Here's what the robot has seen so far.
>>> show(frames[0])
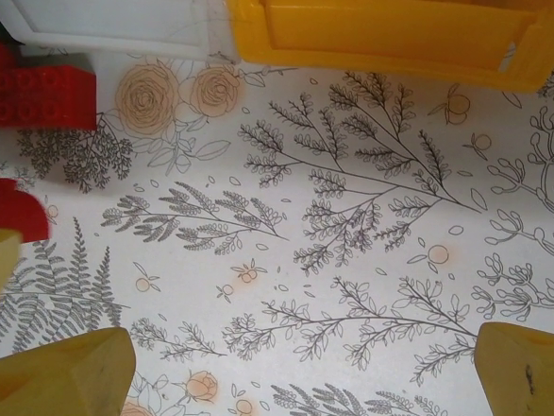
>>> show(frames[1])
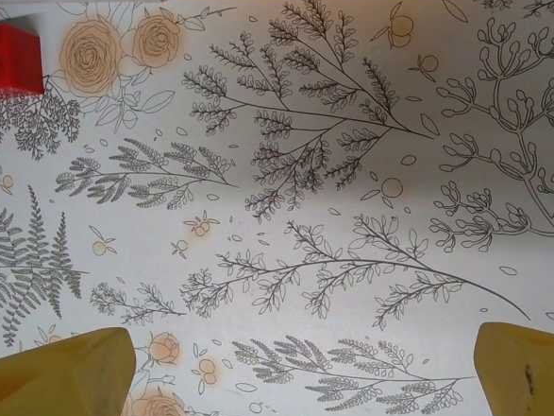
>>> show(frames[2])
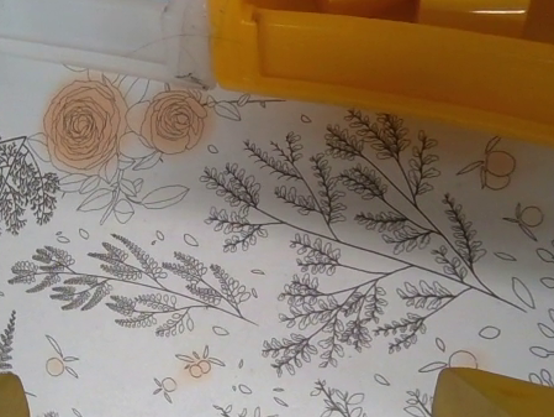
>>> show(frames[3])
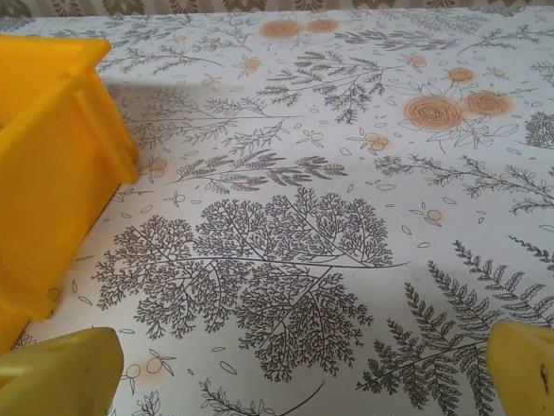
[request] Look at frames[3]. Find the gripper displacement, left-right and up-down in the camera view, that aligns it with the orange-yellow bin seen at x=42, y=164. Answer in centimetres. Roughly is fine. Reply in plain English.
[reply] To point right at the orange-yellow bin seen at x=42, y=164, I need to shift 11 cm to the left and 2 cm up.
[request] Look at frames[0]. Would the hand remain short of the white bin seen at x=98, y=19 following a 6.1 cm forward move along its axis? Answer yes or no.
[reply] Yes
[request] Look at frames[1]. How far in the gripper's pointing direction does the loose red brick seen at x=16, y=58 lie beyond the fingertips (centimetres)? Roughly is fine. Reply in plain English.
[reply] The loose red brick seen at x=16, y=58 lies ahead of the gripper tips, along the gripper axis, by 14 cm.
